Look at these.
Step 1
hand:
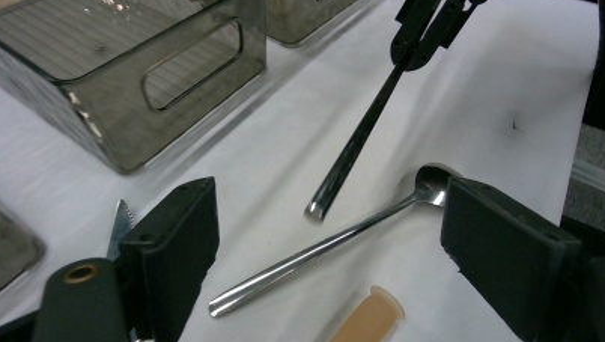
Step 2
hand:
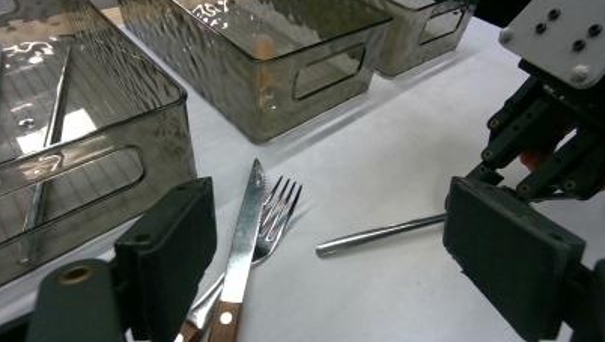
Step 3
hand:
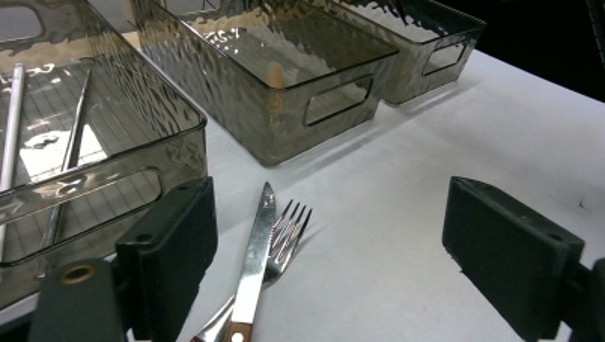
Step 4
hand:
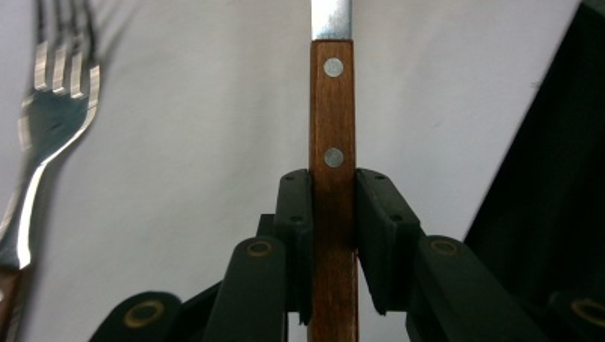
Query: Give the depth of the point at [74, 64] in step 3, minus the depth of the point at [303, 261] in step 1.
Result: 16.9 cm.
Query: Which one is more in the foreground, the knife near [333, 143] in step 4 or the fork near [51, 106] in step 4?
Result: The knife.
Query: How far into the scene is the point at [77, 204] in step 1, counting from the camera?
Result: About 20.0 cm.
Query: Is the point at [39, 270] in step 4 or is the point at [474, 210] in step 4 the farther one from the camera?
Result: The point at [474, 210] in step 4.
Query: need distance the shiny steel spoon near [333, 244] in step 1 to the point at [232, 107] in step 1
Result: About 13.5 cm.
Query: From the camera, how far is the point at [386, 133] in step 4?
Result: About 14.7 cm.
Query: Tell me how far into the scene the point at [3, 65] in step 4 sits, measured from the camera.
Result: About 12.5 cm.
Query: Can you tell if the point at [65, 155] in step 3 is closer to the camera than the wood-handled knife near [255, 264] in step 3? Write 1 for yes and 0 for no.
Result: 0
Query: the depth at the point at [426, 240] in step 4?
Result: About 6.9 cm.
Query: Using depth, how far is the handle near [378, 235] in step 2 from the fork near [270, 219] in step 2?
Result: About 7.4 cm.
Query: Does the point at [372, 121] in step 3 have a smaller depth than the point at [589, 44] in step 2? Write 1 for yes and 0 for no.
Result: 0
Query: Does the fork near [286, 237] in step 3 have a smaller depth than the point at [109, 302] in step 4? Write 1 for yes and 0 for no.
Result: 0
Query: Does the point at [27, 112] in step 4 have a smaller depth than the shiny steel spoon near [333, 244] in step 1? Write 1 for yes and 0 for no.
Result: 1
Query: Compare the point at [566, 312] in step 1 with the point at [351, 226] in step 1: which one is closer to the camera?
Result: The point at [566, 312] in step 1.
